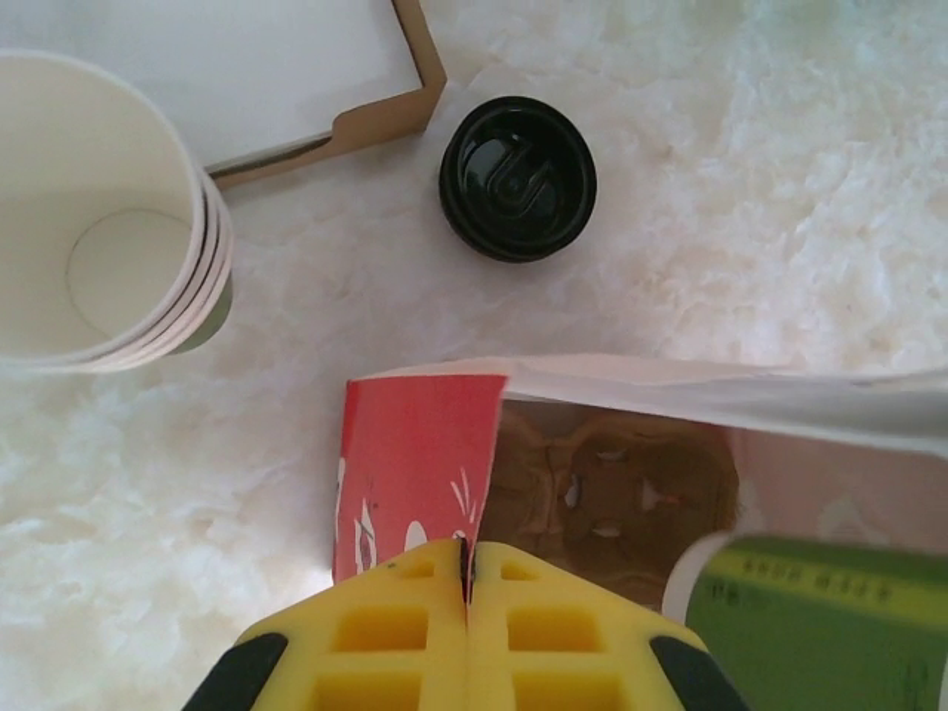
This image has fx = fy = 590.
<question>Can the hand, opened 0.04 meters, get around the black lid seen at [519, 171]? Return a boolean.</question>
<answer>False</answer>
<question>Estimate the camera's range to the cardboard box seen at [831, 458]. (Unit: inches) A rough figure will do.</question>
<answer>9</answer>
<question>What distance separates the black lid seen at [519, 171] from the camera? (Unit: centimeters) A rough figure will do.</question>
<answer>34</answer>
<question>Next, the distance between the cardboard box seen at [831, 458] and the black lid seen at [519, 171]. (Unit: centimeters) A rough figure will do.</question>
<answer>22</answer>
